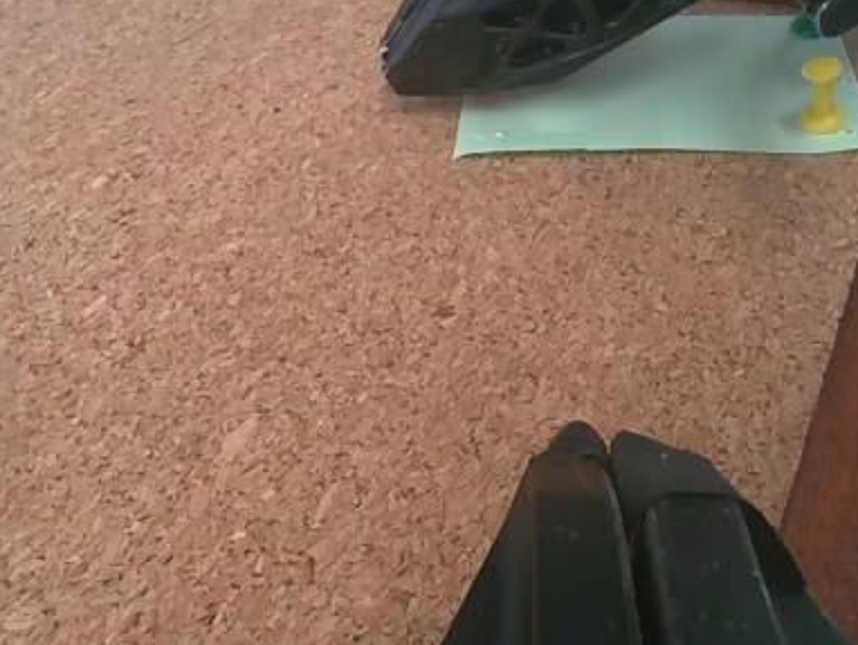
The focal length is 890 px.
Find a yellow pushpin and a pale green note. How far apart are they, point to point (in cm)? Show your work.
Yellow pushpin: pixel (825, 117), depth ≈ 15.6 cm
Pale green note: pixel (704, 79), depth ≈ 16.9 cm
Gap in the image plane ≈ 2.2 cm
Depth gap = 16.9 − 15.6 = 1.3 cm
Total distance = √(gap in the image plane² + depth gap²) = √(2.2² + 1.3²) = 2.6 cm
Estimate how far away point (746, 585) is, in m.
0.069
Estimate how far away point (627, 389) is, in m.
0.119
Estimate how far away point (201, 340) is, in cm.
13.0
